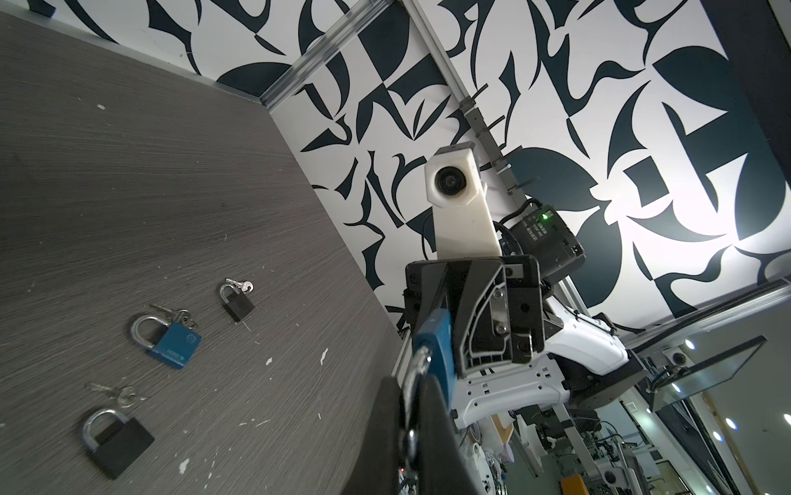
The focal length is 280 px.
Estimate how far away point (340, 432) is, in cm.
44.8
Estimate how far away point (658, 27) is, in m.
0.584
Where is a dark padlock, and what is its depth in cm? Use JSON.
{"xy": [113, 456], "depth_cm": 22.9}
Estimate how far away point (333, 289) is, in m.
0.615
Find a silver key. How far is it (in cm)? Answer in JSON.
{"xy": [245, 286], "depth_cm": 41.9}
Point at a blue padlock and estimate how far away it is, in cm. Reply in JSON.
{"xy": [174, 349], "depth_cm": 29.6}
